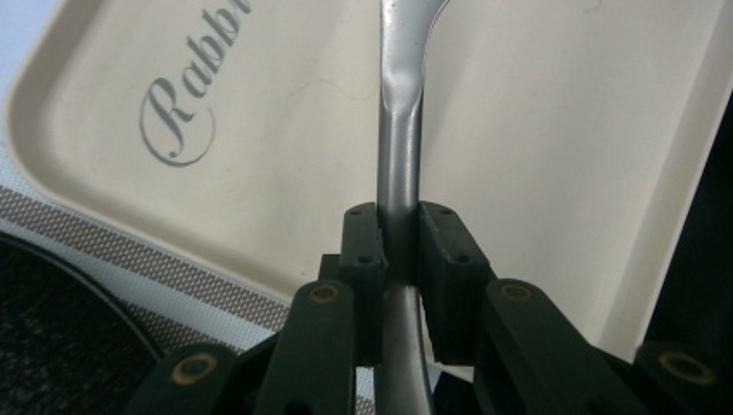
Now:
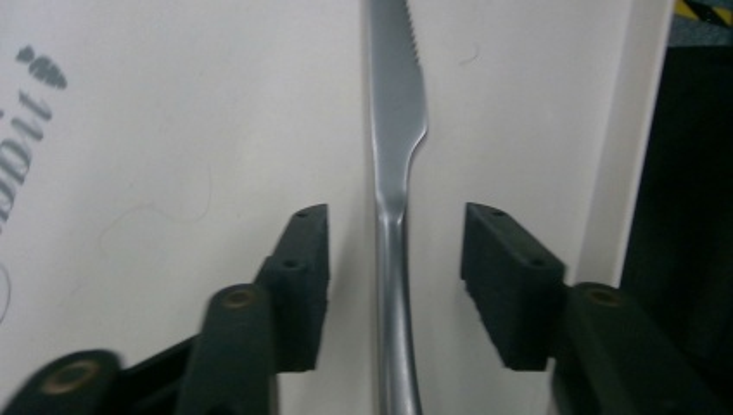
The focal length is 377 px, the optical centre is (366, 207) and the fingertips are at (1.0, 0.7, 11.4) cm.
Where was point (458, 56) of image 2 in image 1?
[584, 5]
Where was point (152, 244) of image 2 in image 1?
[327, 113]
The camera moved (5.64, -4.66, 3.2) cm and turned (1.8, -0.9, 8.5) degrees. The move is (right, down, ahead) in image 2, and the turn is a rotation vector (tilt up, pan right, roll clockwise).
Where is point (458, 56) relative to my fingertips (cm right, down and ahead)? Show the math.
Same point in image 1: (584, 5)
Lens distortion: small
Without the rotation = (584, 5) rotated by (-1.8, 0.9, -8.5) degrees = (557, -12)
Parallax in x = 557 - 458 = 99 px
Pixels from centre = 557 - 366 = 191 px
Depth = (focal length · move right - pixels from centre · move ahead) / parallax = (377 · 5.64 - 191 · 3.2) / 99 = (2126.28 - 611.2) / 99 = 1515.08 / 99 = 15.3 cm
Right of the camera = (x - centre x) · depth / focal length = (458 - 366) · 15.3 / 377 = 3.7 cm
Down from the camera = (y - centre y) · depth / focal length = (56 - 207) · 15.3 / 377 = -6.1 cm
Offset = (right, down, depth) - fingertips = (3.7, -6.1, 15.3) - (1.0, 0.7, 11.4) = (2.7, -6.8, 3.9) cm
Between the fingers? no
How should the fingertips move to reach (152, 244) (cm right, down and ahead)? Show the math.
Same point in image 1: (327, 113)
Lens distortion: small
Without the rotation = (327, 113) rotated by (-1.8, 0.9, -8.5) degrees = (321, 132)
Parallax in x = 321 - 152 = 169 px
Pixels from centre = 321 - 366 = -45 px
Depth = (focal length · move right - pixels from centre · move ahead) / parallax = (377 · 5.64 - (-45) · 3.2) / 169 = (2126.28 - (-144)) / 169 = 2270.28 / 169 = 13.4 cm
Right of the camera = (x - centre x) · depth / focal length = (152 - 366) · 13.4 / 377 = -7.6 cm
Down from the camera = (y - centre y) · depth / focal length = (244 - 207) · 13.4 / 377 = 1.3 cm
Offset = (right, down, depth) - fingertips = (-7.6, 1.3, 13.4) - (1.0, 0.7, 11.4) = (-8.6, 0.6, 2.0) cm
Between the fingers? no
